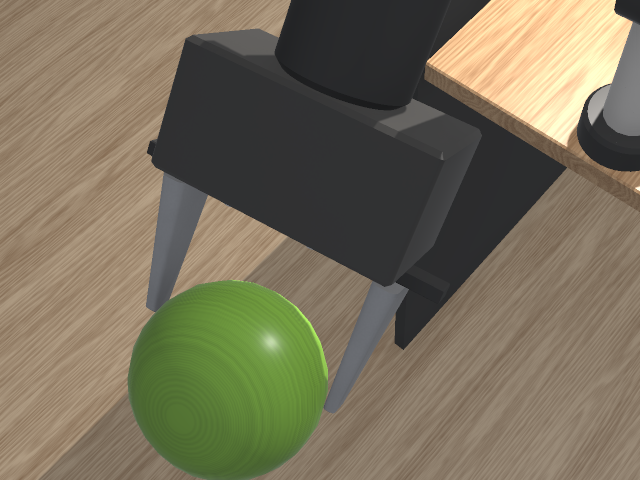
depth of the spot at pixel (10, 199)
Approximately 68.3 in.
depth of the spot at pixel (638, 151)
Approximately 31.1 in.
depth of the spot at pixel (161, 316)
Approximately 13.2 in.
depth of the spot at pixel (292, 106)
Approximately 11.3 in.
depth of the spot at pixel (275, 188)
Approximately 11.7 in.
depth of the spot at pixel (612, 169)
Approximately 32.1 in.
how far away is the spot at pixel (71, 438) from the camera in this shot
Approximately 58.3 in.
